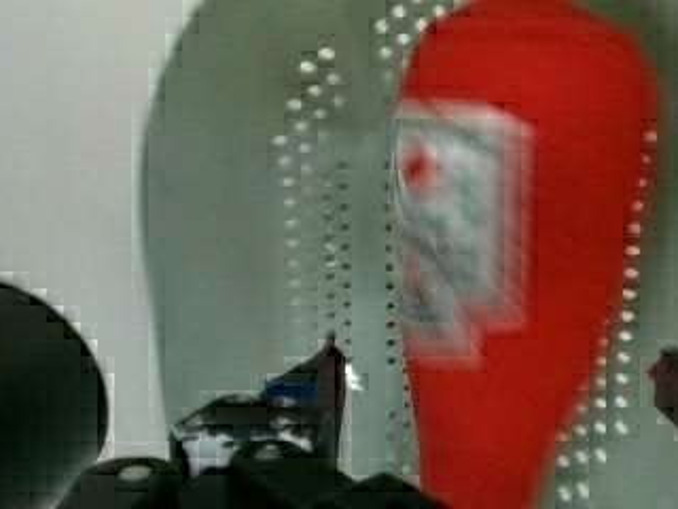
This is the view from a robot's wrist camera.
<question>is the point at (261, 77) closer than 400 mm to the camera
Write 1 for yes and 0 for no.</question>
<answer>1</answer>
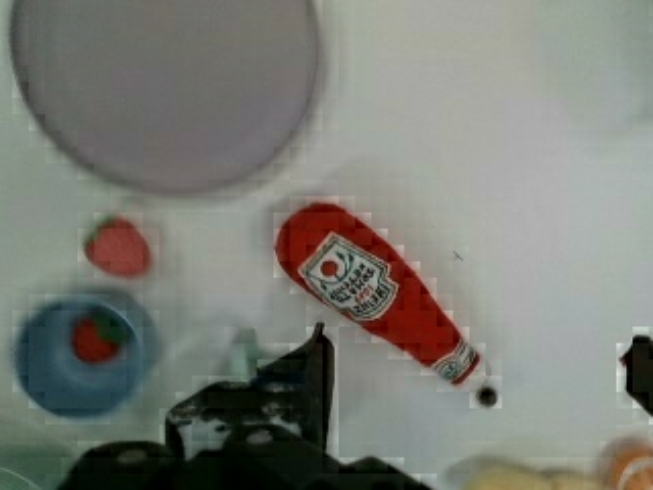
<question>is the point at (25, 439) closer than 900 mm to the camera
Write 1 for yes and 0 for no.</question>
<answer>1</answer>
